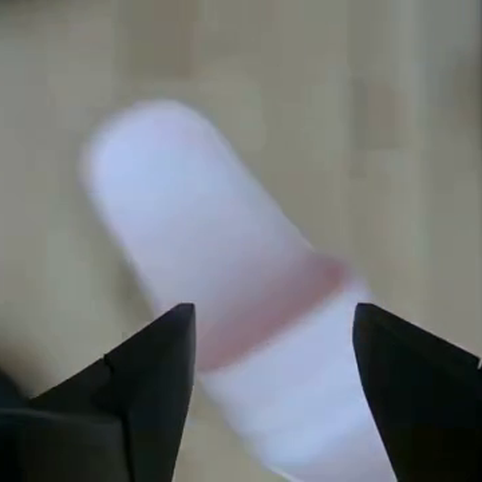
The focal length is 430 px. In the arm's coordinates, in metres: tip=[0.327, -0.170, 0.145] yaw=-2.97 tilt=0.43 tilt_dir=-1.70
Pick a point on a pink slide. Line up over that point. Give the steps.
Pink slide: pixel (220, 253)
Spot straight below the gripper: (206, 293)
Offset right in the picture ≈ 0.008 m
Offset up in the picture ≈ 0.023 m
Picture right, in the arm's axes = (cos(yaw), sin(yaw)) = (cos(-2.97), sin(-2.97)) = (-0.985, -0.171)
Picture up, in the arm's axes = (-sin(yaw), cos(yaw)) = (0.171, -0.985)
Move = offset right · picture right + offset up · picture up = 0.008 · (-0.985, -0.171) + 0.023 · (0.171, -0.985) = (-0.004, -0.024) m
New position = tip + move = (0.327, -0.170) + (-0.004, -0.024) = (0.323, -0.194) m
Length of the move = √((-0.004)² + (-0.024)²) = 0.024 m
Lined up to begin with (within 0.02 m)? 0.024 ≥ 0.02, so no
